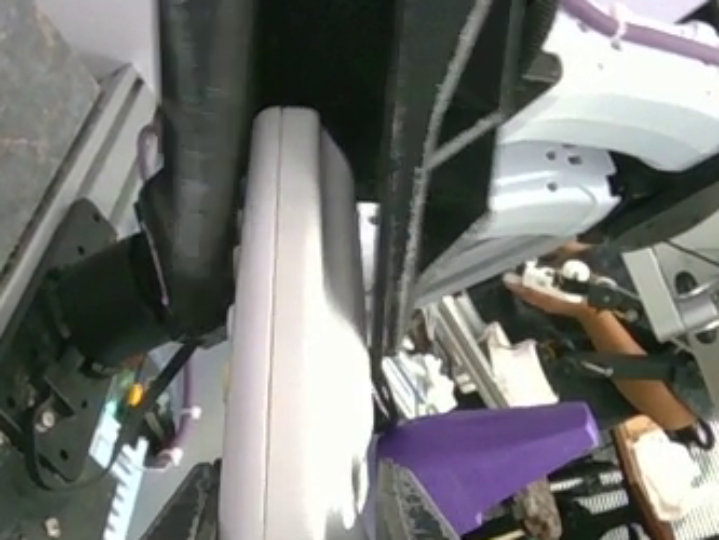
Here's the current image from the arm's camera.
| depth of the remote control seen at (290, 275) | 0.145m |
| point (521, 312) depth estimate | 1.536m |
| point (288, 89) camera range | 0.219m |
